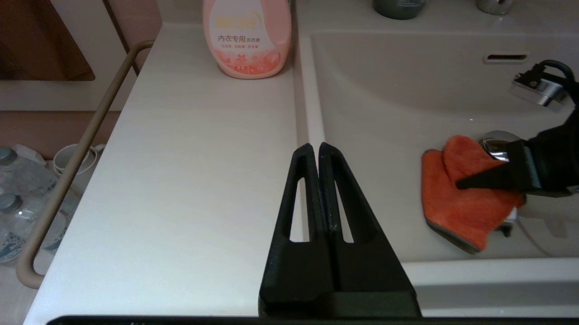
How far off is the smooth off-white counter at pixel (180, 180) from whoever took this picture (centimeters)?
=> 34.1
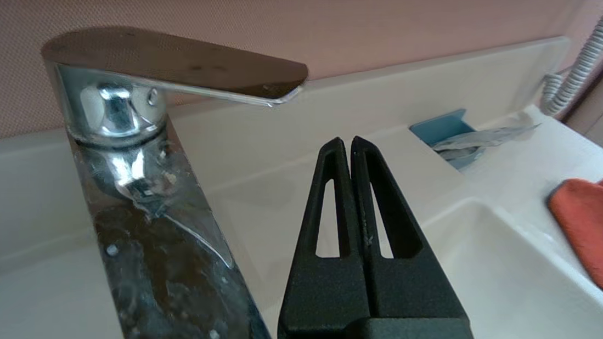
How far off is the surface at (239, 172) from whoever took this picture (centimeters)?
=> 36.6
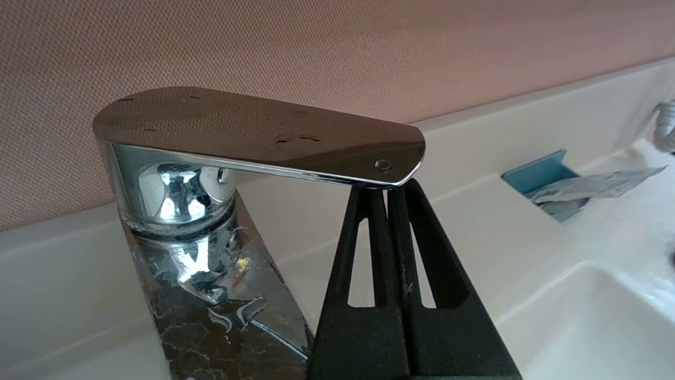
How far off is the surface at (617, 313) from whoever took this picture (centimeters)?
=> 33.6
